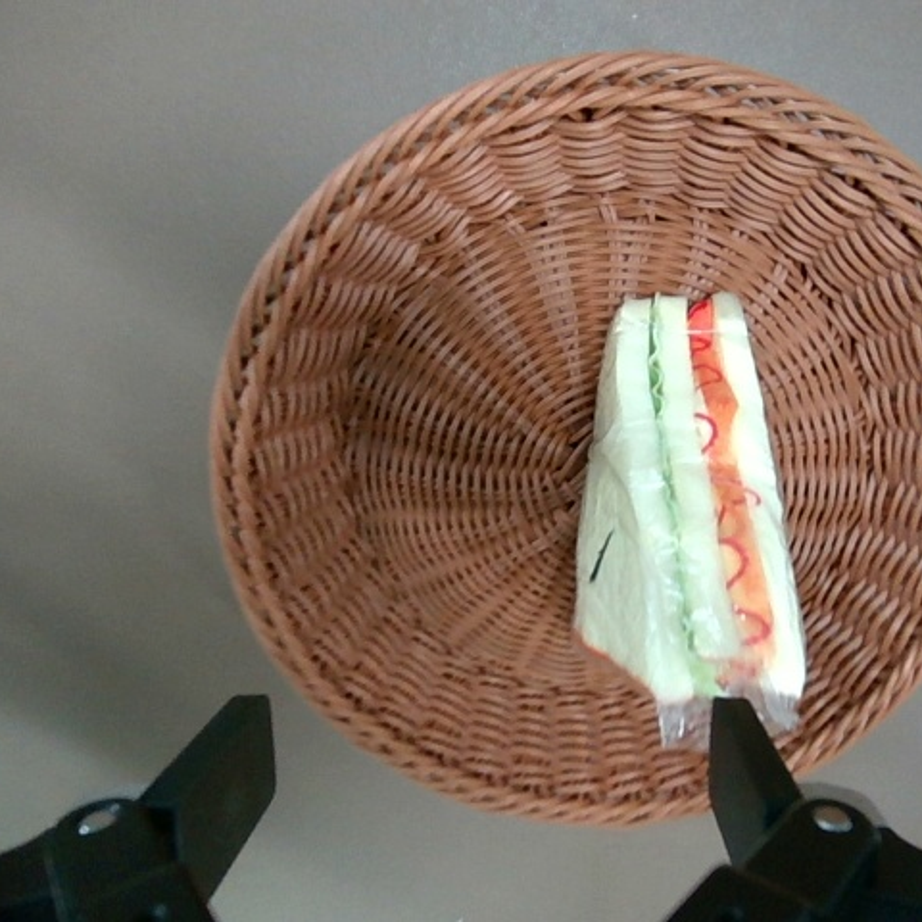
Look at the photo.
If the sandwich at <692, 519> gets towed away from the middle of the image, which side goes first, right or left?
right
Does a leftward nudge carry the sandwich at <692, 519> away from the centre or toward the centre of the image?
toward the centre
